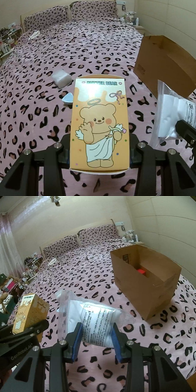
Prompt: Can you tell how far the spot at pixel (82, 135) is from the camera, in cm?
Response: 7.3

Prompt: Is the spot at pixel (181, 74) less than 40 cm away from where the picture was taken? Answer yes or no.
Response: yes

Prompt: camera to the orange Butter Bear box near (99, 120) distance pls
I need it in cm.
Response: 7.8

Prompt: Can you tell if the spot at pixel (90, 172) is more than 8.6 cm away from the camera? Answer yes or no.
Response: no

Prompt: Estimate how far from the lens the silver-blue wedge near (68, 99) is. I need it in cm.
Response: 33.9

